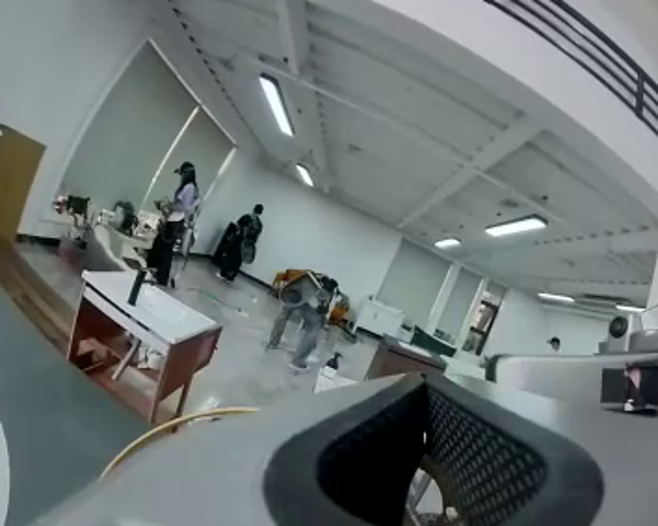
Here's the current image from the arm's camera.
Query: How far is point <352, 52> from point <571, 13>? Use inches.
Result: Approx. 72.3 in.
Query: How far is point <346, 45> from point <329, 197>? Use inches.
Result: Approx. 134.3 in.
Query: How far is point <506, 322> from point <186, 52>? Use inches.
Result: Approx. 251.8 in.
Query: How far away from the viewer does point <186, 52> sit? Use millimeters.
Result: Approx. 3169 mm.
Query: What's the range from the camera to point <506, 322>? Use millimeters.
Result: Approx. 4194 mm.
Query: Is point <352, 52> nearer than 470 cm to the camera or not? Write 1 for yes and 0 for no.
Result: 1
